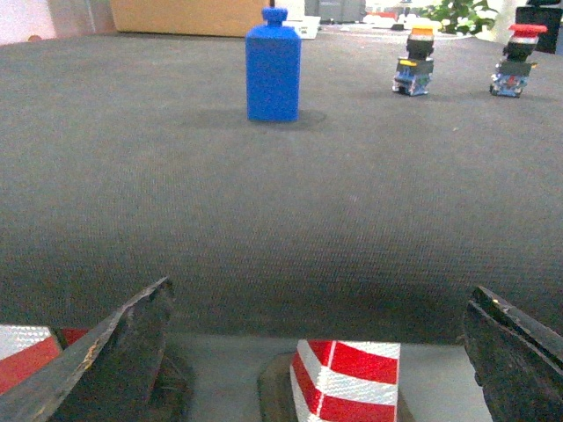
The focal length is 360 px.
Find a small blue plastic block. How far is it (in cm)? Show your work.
Pixel: (273, 43)
Edges: (246, 64), (299, 64)
Size in pixels = 299 - 246 = 53 px
Physical size: about 4.5 cm
Distance from the camera = focal length * physical size / size in pixels = 360 * 4.5 / 53 = 30.6 cm
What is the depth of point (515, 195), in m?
0.231
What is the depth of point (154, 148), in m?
0.275
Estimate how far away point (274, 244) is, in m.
0.189
